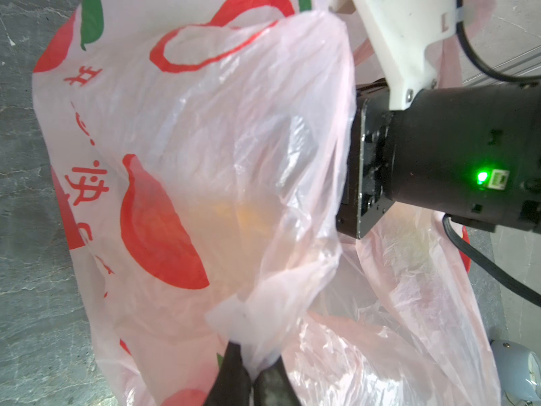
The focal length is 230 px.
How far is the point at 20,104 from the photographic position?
5.62 inches

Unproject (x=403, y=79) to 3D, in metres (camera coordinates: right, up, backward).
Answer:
(0.057, 0.050, -0.102)

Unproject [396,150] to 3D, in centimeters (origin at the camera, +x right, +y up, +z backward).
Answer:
(5.9, 2.4, -11.2)

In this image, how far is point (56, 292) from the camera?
14.3 centimetres

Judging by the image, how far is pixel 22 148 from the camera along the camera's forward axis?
0.463 ft

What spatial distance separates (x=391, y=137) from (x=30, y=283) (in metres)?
0.23

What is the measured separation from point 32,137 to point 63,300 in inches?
4.29

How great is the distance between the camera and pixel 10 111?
139mm

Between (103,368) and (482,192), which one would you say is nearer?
(482,192)

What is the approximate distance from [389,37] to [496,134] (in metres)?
0.05

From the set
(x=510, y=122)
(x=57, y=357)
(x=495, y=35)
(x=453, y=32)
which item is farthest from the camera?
(x=495, y=35)

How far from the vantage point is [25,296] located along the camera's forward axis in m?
0.13

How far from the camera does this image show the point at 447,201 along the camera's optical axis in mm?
106

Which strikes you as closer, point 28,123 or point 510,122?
point 510,122

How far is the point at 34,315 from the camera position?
0.14 metres

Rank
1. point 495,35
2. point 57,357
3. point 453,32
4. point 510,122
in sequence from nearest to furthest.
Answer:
point 510,122, point 453,32, point 57,357, point 495,35

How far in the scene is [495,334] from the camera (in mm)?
530

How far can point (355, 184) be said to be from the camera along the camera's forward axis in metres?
0.11

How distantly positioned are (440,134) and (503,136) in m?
0.02

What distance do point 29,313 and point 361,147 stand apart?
0.22 m

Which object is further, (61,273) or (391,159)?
(61,273)

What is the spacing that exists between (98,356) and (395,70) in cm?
23.2

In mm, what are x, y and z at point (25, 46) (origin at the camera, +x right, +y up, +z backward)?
(-179, 107, -148)
